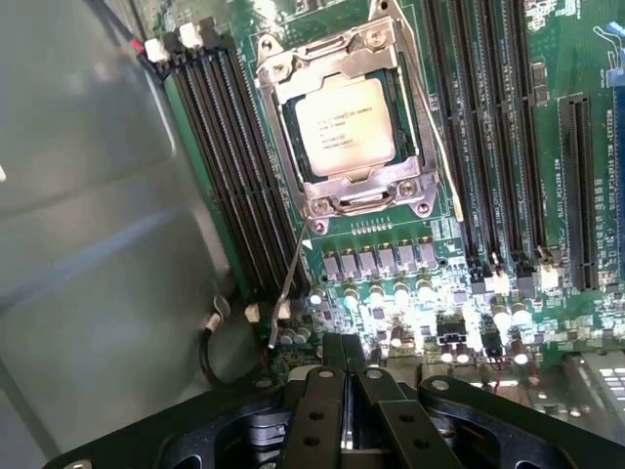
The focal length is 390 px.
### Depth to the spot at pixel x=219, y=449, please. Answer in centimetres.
9.0 centimetres.

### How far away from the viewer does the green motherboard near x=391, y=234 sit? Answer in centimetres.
20.6 centimetres.

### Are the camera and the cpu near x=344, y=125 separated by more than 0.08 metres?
Yes.

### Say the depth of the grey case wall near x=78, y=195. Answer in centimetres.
15.1 centimetres.

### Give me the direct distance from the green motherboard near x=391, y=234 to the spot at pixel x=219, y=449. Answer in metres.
0.142 metres.

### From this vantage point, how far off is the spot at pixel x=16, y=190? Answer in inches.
5.1 inches.

